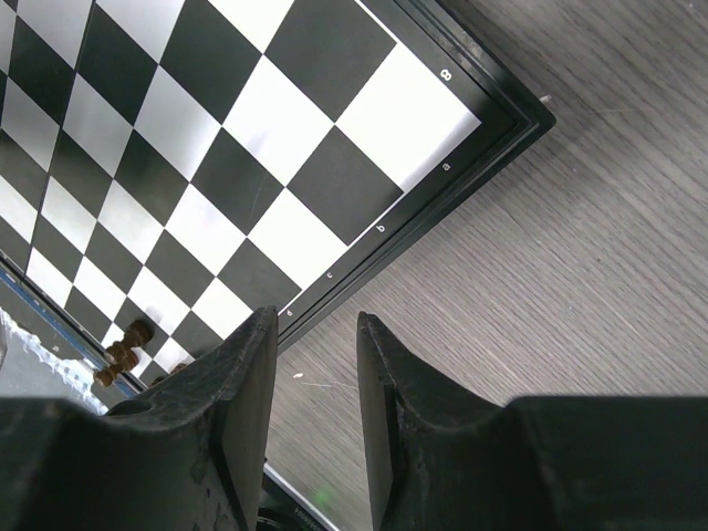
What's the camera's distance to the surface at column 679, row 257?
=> Close to 16.9 cm.
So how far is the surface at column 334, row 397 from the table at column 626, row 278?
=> The distance is about 16.5 cm.
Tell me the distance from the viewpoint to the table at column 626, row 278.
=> Somewhere near 18.0 cm.
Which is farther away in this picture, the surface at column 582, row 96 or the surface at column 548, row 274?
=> The surface at column 548, row 274 is the farther one.
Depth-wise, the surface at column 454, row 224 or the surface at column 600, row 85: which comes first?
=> The surface at column 600, row 85, I think.
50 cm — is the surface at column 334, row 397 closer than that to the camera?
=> yes
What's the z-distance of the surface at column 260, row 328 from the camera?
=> Close to 12.2 cm.
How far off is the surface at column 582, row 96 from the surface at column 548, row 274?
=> I'd say 6.7 cm.
